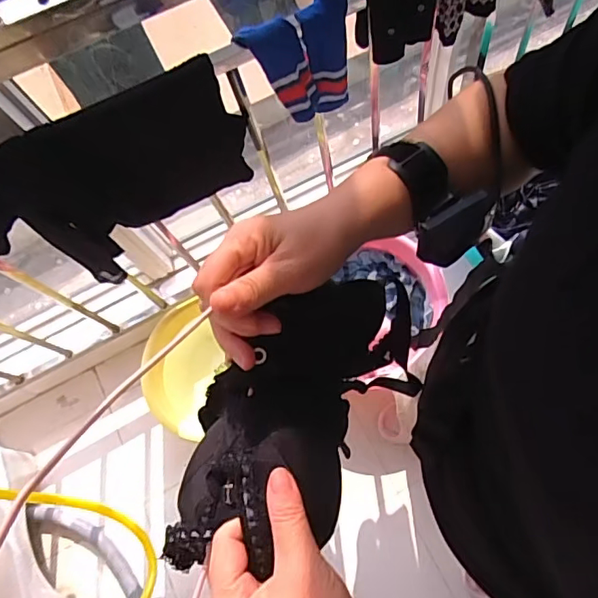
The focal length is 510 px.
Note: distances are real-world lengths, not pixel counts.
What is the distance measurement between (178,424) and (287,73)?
2.934ft

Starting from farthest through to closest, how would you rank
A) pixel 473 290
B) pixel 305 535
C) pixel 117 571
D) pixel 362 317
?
1. pixel 117 571
2. pixel 473 290
3. pixel 362 317
4. pixel 305 535

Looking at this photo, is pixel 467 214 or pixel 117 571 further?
pixel 117 571

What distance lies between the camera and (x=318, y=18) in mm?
780

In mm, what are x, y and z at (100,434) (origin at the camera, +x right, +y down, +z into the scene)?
(-544, 371, 1526)

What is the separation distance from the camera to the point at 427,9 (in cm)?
83.1

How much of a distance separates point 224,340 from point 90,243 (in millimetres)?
781

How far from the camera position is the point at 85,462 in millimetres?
1501

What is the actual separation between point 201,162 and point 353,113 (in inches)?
34.27

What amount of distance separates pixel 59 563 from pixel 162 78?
125.3 centimetres

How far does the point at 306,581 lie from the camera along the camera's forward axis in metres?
0.281

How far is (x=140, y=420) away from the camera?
4.997 ft

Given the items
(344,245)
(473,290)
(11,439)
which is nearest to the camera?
(344,245)

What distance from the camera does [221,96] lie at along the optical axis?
854 millimetres

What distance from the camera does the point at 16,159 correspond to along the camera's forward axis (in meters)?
0.812

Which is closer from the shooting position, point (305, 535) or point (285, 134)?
point (305, 535)

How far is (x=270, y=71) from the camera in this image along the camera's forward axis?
822 mm

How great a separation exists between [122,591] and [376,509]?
64.3cm

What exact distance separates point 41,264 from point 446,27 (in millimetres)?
1261

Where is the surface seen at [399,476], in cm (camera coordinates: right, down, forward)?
(26.8, 46.1, 136.4)

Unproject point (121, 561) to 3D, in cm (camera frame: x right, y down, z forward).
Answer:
(-42.9, 64.4, 137.6)

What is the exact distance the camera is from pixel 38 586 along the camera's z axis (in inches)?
52.41

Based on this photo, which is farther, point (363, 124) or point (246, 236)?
point (363, 124)
